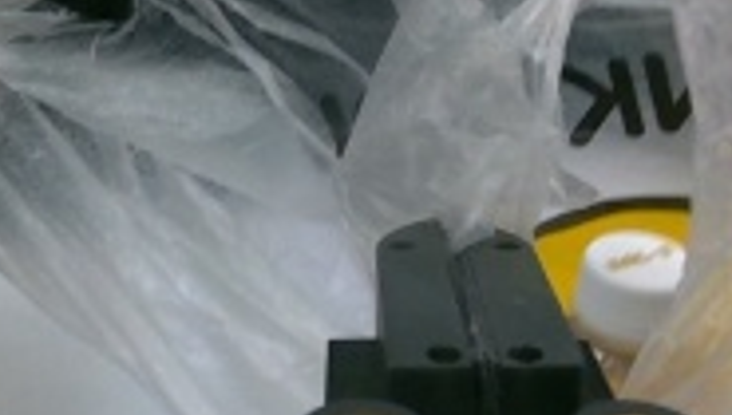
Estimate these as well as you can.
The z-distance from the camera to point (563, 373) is 8.0 centimeters.
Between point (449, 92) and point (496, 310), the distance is 5.7 centimeters.
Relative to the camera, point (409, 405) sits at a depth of 8.1 centimeters.
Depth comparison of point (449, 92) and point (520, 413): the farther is point (449, 92).
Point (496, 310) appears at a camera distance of 9.0 centimeters.
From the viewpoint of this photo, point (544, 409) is 8.0 centimeters away.
